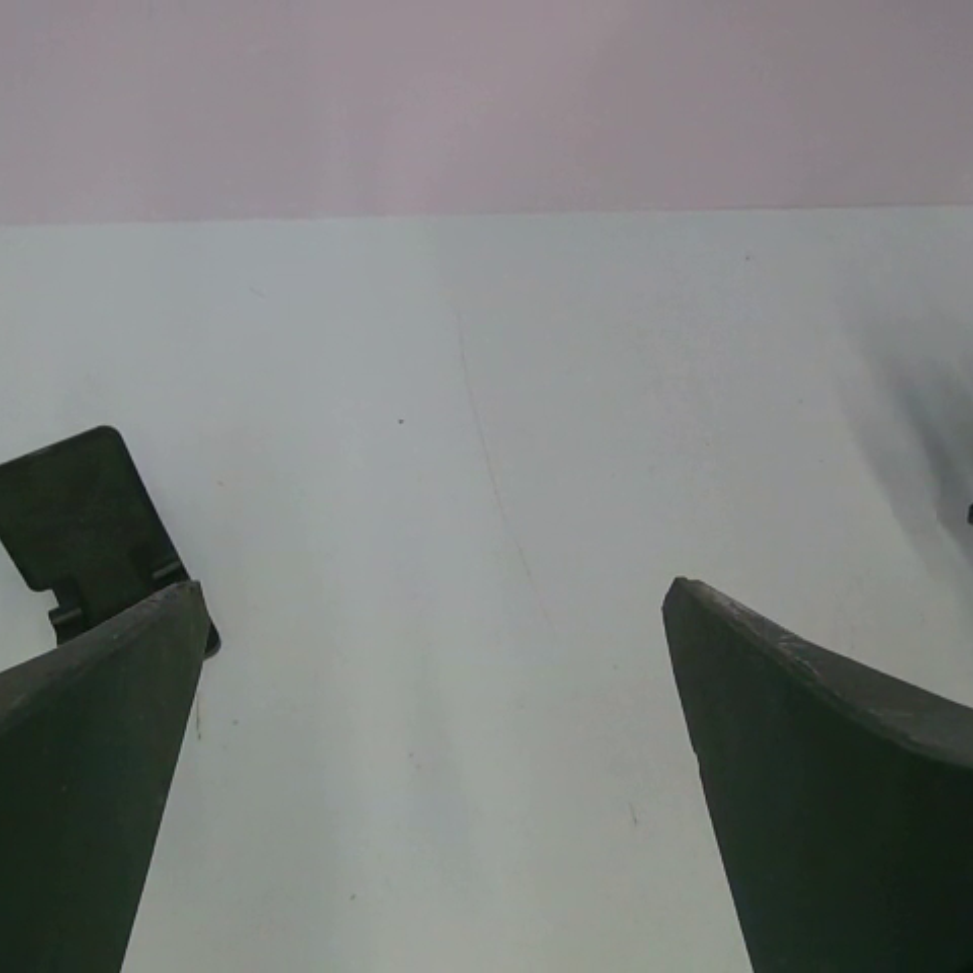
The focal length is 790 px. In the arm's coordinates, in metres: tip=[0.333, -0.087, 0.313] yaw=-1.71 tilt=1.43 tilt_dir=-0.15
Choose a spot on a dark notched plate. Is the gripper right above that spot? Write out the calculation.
Dark notched plate: at (69, 511)
Where the gripper would land: (396, 833)
Gap right in the image: about -0.161 m
Gap up in the image: about 0.125 m
Image right, in the arm's axes = (cos(yaw), sin(yaw)) = (cos(-1.71), sin(-1.71)) = (-0.139, -0.990)
Image up, in the arm's axes = (-sin(yaw), cos(yaw)) = (0.990, -0.139)
Move = gap right * image right + gap up * image up = -0.161 * (-0.139, -0.990) + 0.125 * (0.990, -0.139) = (0.146, 0.142) m
Target = tip + move = (0.333, -0.087) + (0.146, 0.142) = (0.479, 0.055) m
Length of the move = sqrt(0.146^2 + 0.142^2) = 0.204 m
Lined up (within 0.02 m)? 0.204 >= 0.02, so no
